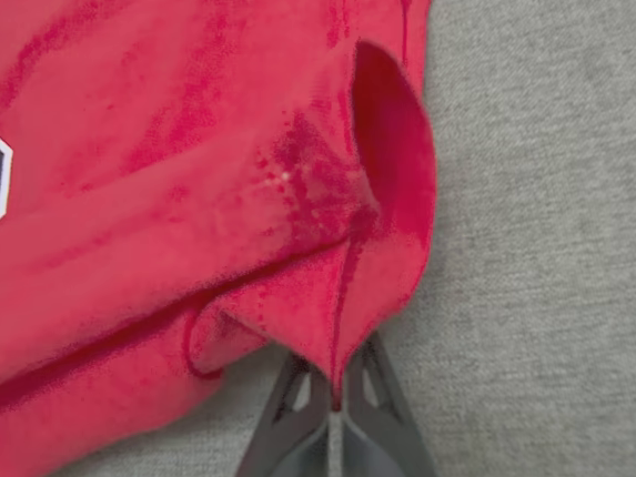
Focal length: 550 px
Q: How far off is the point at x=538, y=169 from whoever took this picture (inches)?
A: 4in, roughly.
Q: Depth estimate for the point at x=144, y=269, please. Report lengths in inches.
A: 4in, roughly.
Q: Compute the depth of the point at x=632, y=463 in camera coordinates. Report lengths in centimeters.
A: Roughly 9cm.
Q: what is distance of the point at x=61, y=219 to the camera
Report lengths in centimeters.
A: It's 13cm away.
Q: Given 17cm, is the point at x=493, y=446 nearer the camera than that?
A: yes
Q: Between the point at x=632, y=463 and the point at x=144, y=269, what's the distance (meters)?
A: Looks like 0.09m.
